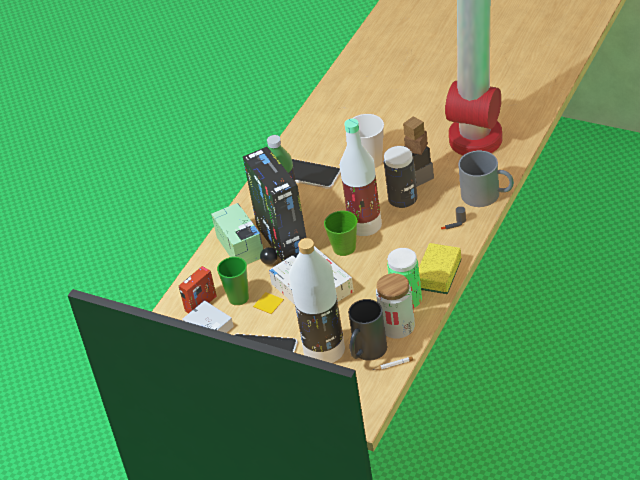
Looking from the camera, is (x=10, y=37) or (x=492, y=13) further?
(x=10, y=37)

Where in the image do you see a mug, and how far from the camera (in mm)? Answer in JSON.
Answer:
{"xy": [367, 330], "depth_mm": 3208}

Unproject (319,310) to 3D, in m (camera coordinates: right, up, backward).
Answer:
(-0.001, -0.142, -3.167)

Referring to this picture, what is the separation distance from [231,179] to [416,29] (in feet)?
3.25

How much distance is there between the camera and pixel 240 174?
4.86m

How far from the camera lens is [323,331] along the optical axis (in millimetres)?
3210

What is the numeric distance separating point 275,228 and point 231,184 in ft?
4.59

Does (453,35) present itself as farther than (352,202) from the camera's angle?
Yes

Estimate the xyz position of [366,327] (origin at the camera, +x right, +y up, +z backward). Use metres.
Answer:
(0.095, -0.179, -3.202)

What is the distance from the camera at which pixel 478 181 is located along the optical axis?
11.531 ft

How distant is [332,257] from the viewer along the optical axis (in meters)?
3.51

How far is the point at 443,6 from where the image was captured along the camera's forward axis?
4.14 m

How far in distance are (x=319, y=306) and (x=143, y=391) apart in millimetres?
421

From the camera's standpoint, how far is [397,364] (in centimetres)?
324.8

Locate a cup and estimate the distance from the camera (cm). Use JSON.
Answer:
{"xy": [234, 279], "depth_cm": 336.6}

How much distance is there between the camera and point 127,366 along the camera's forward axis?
3.22 meters

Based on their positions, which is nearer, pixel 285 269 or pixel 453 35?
pixel 285 269

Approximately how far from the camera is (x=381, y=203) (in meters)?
3.62

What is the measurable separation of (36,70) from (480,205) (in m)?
2.31
